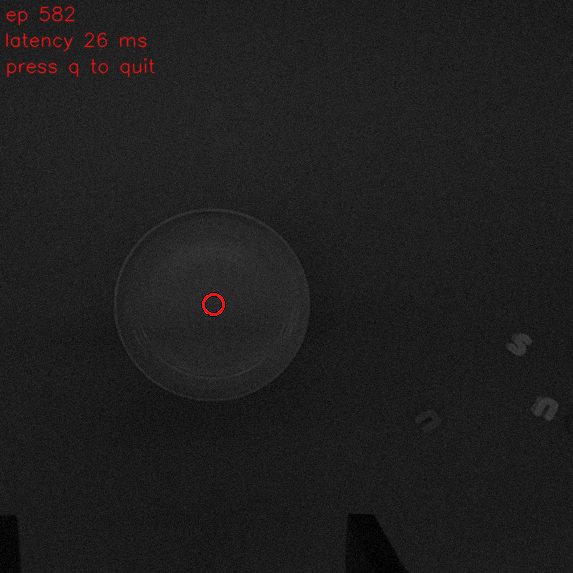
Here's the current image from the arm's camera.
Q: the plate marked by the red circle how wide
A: Approx. 7.8 in.
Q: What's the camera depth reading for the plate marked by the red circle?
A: Approx. 22.8 in.
